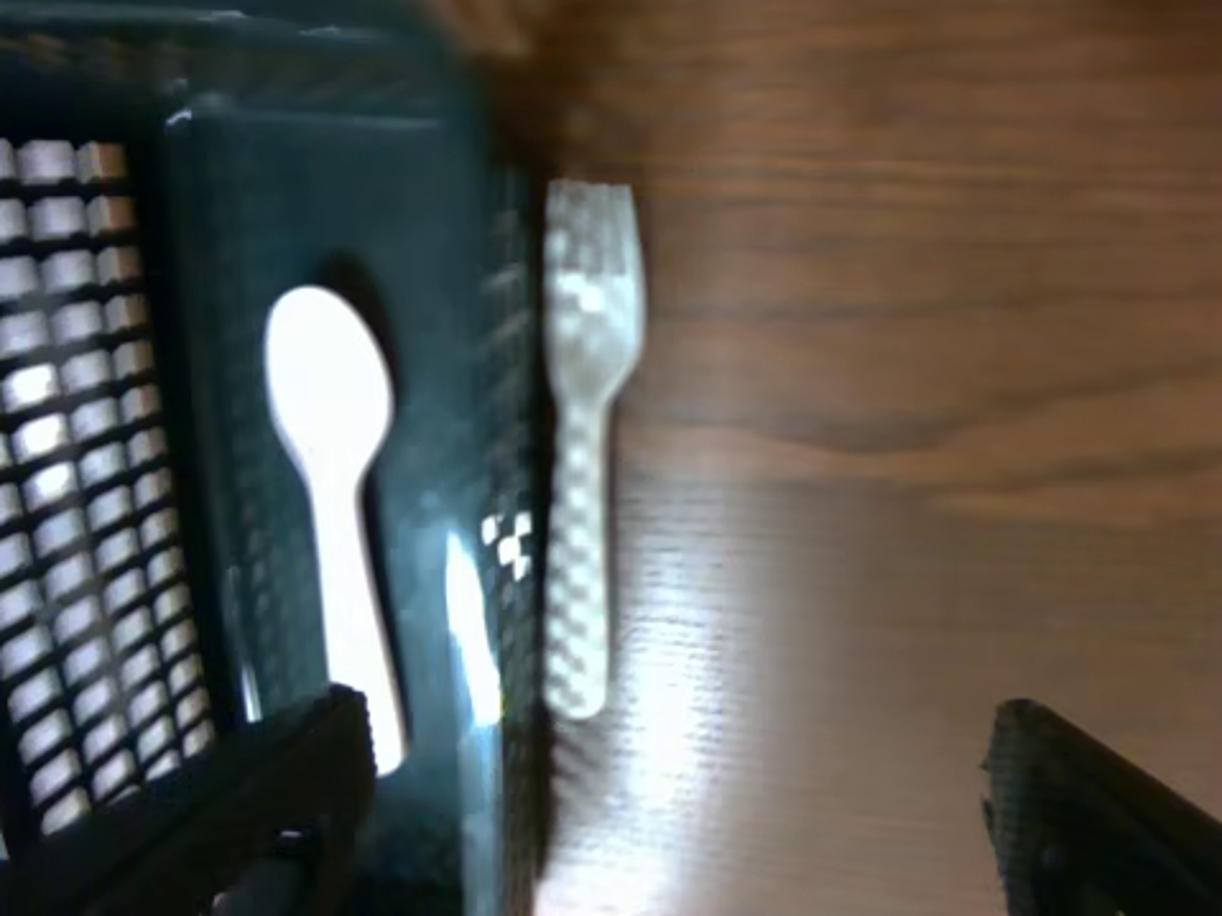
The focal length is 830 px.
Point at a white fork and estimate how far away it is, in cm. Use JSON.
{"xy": [593, 243], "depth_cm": 21.0}
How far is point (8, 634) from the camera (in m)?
0.192
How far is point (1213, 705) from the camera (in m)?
0.238
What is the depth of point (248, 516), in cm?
25.4
